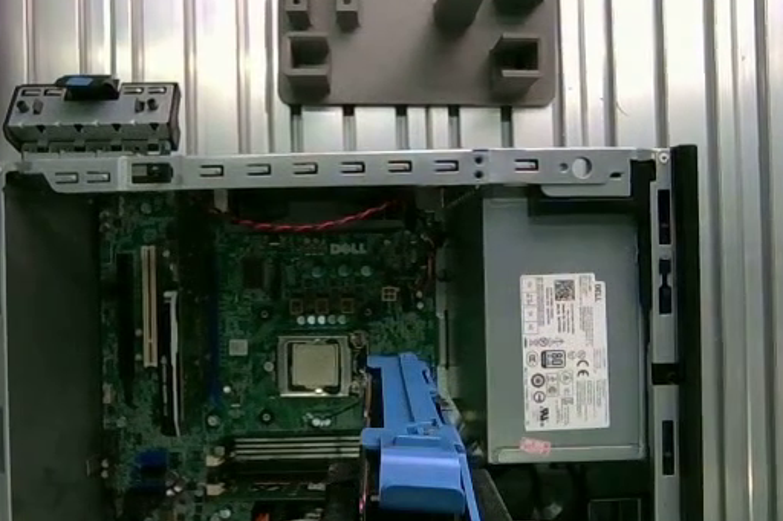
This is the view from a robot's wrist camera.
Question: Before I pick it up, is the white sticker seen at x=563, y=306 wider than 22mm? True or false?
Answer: true

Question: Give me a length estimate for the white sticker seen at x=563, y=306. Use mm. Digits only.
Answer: 77

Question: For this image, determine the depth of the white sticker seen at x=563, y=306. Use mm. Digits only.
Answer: 299

